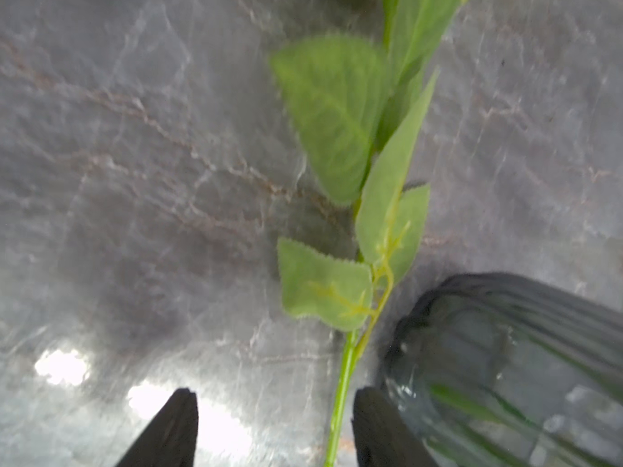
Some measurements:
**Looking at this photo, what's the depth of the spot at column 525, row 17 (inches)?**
6.6in

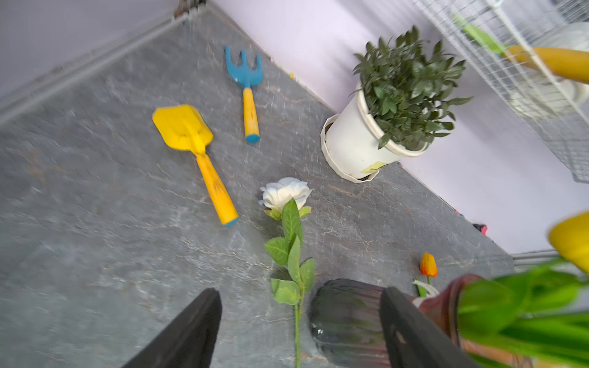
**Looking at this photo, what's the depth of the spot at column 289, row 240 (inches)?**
11.7in

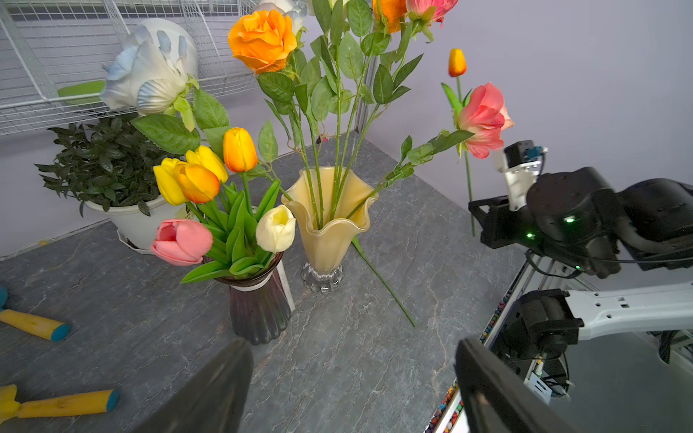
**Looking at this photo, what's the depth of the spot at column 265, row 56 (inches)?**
11.2in

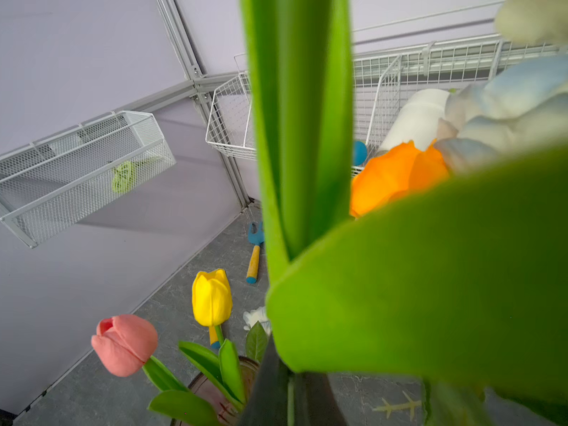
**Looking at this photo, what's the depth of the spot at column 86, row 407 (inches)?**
18.5in

